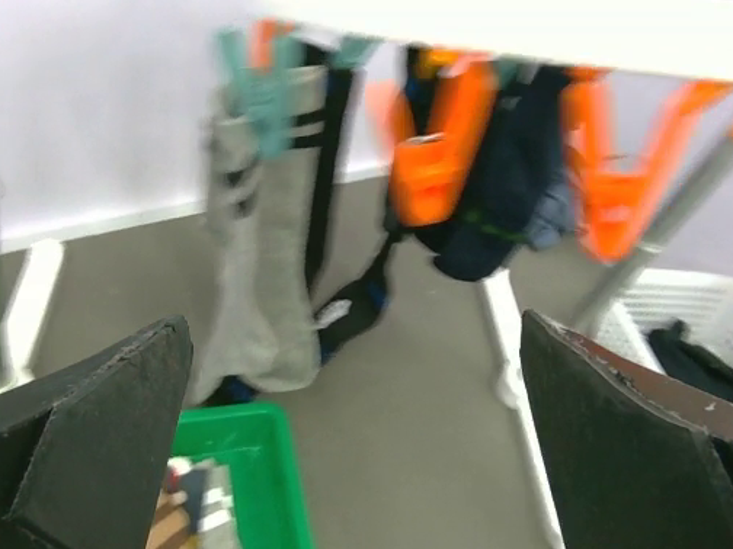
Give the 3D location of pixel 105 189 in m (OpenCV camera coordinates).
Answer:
(-0.314, -0.102, 0.667)

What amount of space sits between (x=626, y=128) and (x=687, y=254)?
0.683 ft

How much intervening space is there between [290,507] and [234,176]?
0.934ft

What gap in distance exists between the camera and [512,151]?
0.475 metres

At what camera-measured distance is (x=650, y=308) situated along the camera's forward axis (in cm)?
75.7

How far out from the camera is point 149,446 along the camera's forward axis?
0.121 m

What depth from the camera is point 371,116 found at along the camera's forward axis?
83.6 centimetres

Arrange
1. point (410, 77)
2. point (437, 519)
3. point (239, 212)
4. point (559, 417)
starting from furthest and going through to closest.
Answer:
point (437, 519) > point (410, 77) > point (239, 212) > point (559, 417)

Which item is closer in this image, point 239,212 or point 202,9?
point 239,212

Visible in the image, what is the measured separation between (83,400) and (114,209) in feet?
2.183

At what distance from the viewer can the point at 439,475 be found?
0.577 m

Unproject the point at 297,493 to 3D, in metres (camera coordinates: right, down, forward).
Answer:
(-0.057, 0.178, 0.466)

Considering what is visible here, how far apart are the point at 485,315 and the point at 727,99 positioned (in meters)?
0.424

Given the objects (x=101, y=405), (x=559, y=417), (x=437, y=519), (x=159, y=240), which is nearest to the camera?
(x=101, y=405)

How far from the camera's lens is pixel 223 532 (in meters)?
0.476

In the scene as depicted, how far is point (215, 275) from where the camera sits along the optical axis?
671mm

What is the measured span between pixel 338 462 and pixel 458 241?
244 millimetres

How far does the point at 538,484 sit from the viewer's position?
1.944 feet

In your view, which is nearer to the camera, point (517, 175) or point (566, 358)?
point (566, 358)

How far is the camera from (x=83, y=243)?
0.651 meters

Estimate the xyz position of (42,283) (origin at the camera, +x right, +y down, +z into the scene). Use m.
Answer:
(-0.338, 0.010, 0.579)
